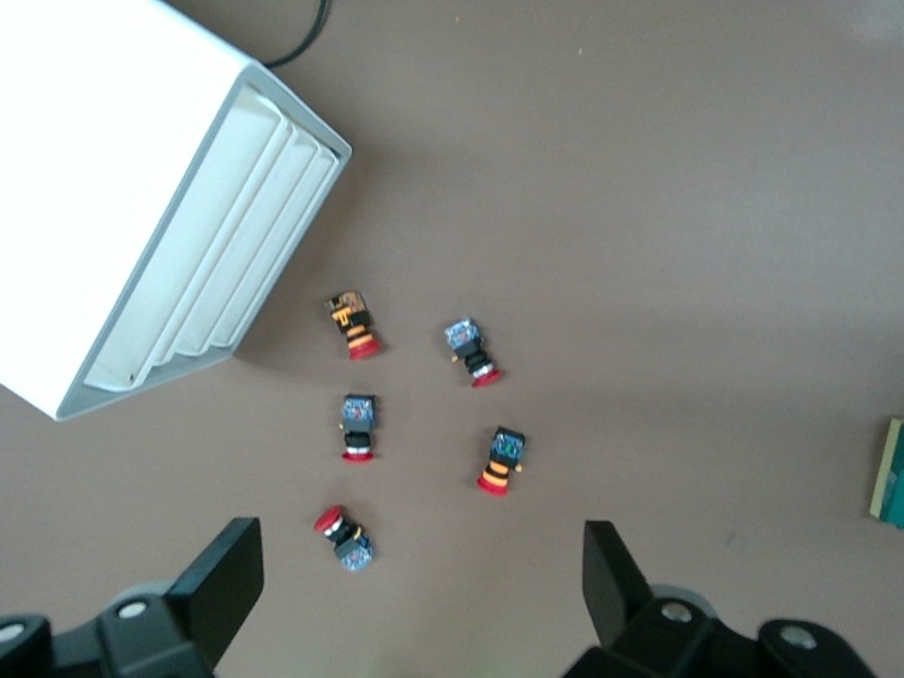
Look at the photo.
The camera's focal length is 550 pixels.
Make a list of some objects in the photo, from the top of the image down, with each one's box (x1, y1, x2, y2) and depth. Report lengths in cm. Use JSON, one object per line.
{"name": "white plastic box", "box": [0, 0, 352, 420], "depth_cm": 35.2}
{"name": "small toy figure", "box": [326, 291, 381, 360], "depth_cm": 61.4}
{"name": "small toy figure", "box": [445, 318, 501, 387], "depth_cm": 62.0}
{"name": "small toy figure", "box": [340, 394, 376, 463], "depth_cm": 63.8}
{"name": "small toy figure", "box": [477, 427, 525, 496], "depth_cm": 63.5}
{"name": "small toy figure", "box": [315, 506, 374, 572], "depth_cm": 66.6}

